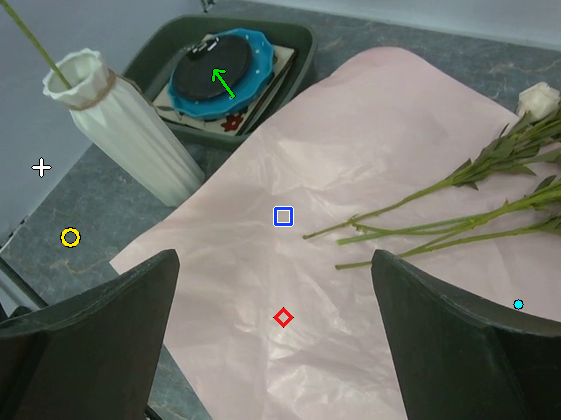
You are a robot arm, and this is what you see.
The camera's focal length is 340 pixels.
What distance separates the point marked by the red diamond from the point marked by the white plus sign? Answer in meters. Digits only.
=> 0.580
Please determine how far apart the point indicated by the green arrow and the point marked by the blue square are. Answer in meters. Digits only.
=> 0.284
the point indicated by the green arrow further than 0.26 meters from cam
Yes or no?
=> Yes
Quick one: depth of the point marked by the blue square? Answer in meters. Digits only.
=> 0.478
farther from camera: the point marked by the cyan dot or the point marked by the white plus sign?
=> point marked by the white plus sign
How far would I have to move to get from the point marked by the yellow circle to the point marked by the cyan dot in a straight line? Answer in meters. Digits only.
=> 0.651
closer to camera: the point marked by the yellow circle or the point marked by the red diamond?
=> point marked by the red diamond
